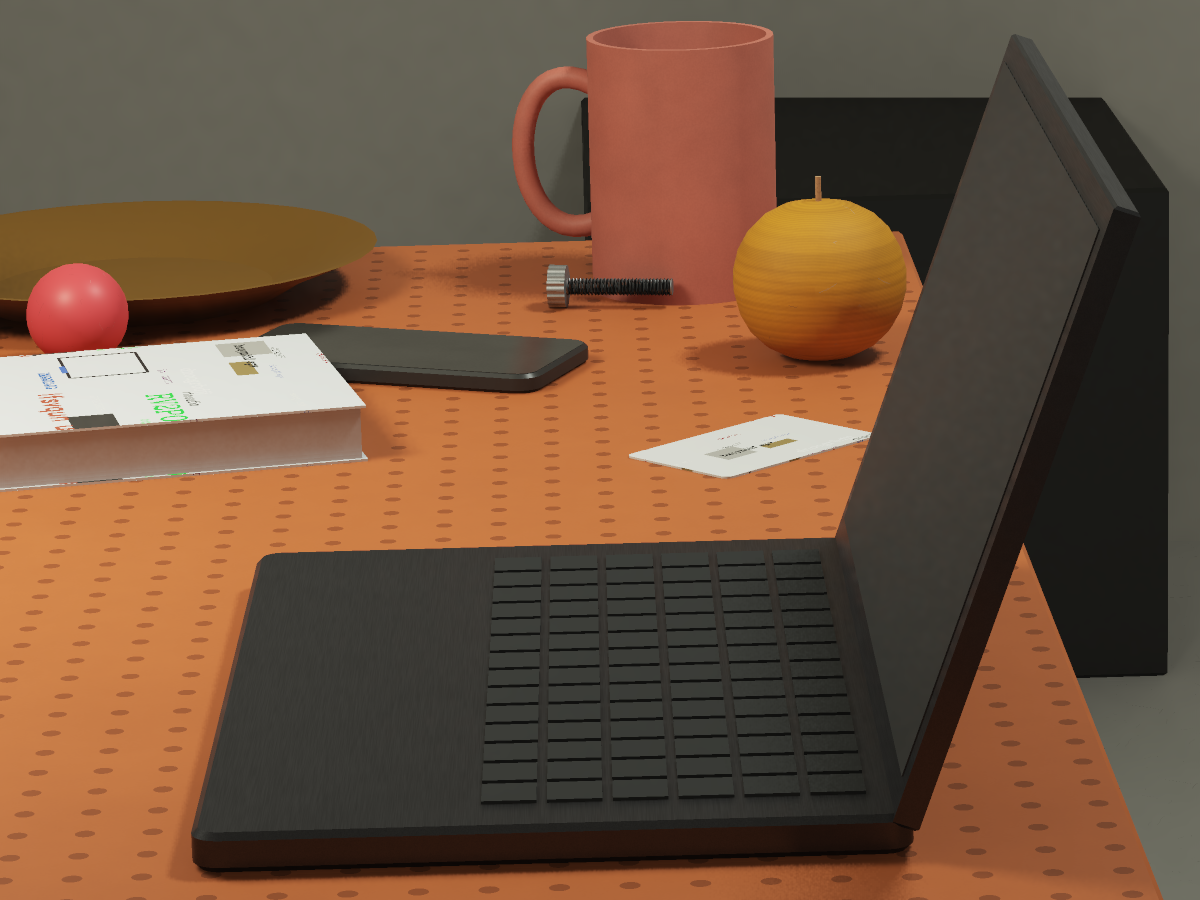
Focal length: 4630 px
Give the depth of the ball at (77,310) relative to the camera.
1. 1.93 m 2. 1.09 m
1. 1.93 m
I need to know: is the plate at (177,253) nearer the camera than the spot at pixel (871,651) is?
1. Yes 2. No
2. No
Which of these is closer to the viewer: the phone at (442,357) or the spot at pixel (449,179)?
1. the spot at pixel (449,179) 2. the phone at (442,357)
2. the phone at (442,357)
Find the distance between the laptop at (697,636) and the camera.
1. 1.01 m 2. 1.49 m
2. 1.49 m
Estimate how far from the lens the spot at pixel (901,400) is.
1. 1.05 m 2. 1.55 m
2. 1.55 m
Between the spot at pixel (59,362) and the spot at pixel (138,191), which is at greater depth?
1. the spot at pixel (59,362) 2. the spot at pixel (138,191)
2. the spot at pixel (138,191)
